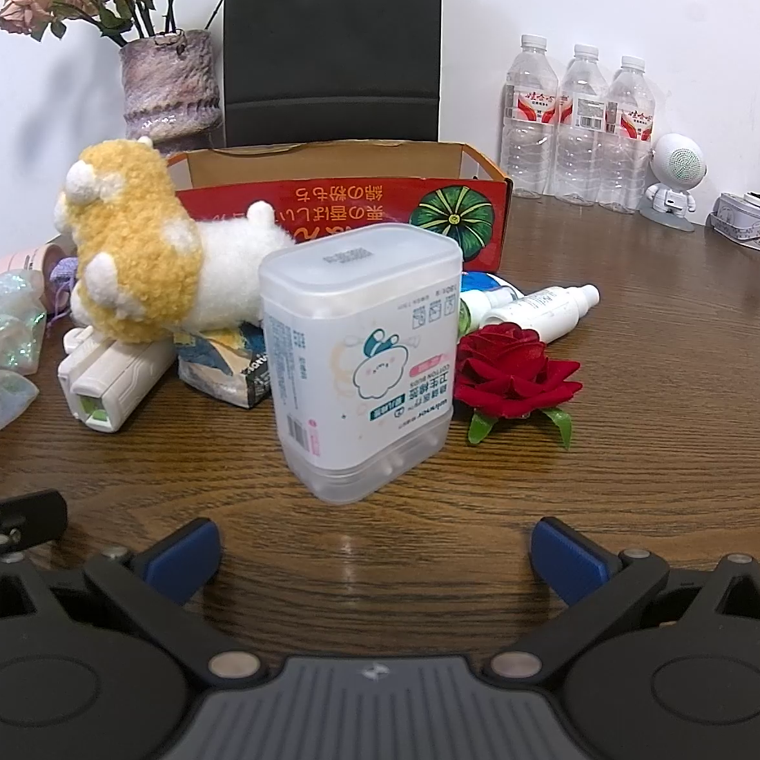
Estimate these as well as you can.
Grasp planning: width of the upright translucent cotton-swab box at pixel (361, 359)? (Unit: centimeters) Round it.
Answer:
6 cm.
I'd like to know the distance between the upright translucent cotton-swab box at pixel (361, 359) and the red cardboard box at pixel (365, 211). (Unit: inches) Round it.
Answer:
8 in.
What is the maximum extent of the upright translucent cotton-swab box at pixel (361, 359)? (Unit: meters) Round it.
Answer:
0.09 m.
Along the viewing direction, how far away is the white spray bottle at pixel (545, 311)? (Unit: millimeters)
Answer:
239 mm.
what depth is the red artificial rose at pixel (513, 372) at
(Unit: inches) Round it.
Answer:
7 in.
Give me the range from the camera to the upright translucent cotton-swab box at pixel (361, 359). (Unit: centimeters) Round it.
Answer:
14 cm.
